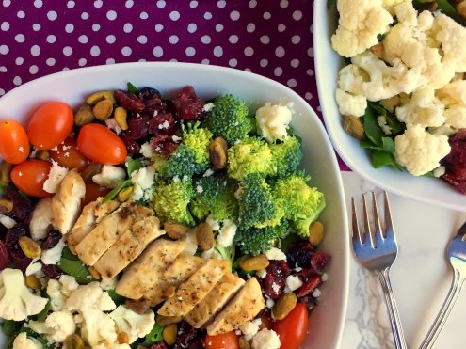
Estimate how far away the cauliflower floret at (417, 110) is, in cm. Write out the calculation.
Opposite edges: (395, 110), (444, 110)
Physical size: about 3.0 cm
Apparent size = 444 - 395 = 49 px
Focal length: about 640 px
Depth = focal length * physical size / apparent size = 640 * 3.0 / 49 = 39.2 cm
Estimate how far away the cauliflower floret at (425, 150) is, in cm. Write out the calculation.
Opposite edges: (394, 150), (450, 150)
Physical size: about 3.4 cm
Apparent size = 450 - 394 = 56 px
Depth = focal length * physical size / apparent size = 640 * 3.4 / 56 = 38.9 cm
